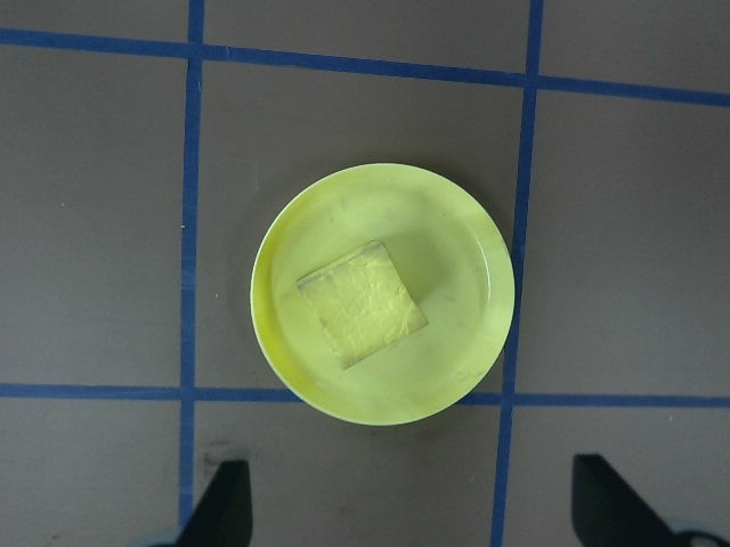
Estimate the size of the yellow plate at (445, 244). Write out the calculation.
True size ≈ 18.6 cm
Edges: (251, 294), (513, 294)
Size in pixels = 513 - 251 = 262 px
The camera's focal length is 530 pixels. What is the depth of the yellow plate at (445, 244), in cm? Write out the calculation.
Depth = focal length · true size / size in pixels = 530 · 18.6 / 262 = 37.6 cm
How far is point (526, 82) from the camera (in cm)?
38.1
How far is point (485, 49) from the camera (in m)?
0.376
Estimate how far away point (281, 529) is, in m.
0.398
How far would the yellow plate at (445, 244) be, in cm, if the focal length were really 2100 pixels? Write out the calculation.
Depth = focal length · true size / size in pixels = 2100 · 18.6 / 262 = 149.1 cm
